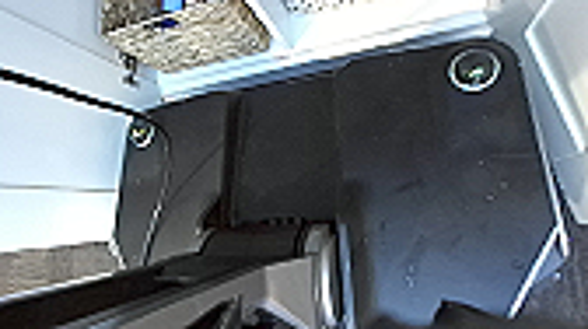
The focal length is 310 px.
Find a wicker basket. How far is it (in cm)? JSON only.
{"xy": [204, 33], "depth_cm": 61.8}
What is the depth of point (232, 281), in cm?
20.1
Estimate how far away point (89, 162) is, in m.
0.619
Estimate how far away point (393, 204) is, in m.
0.381
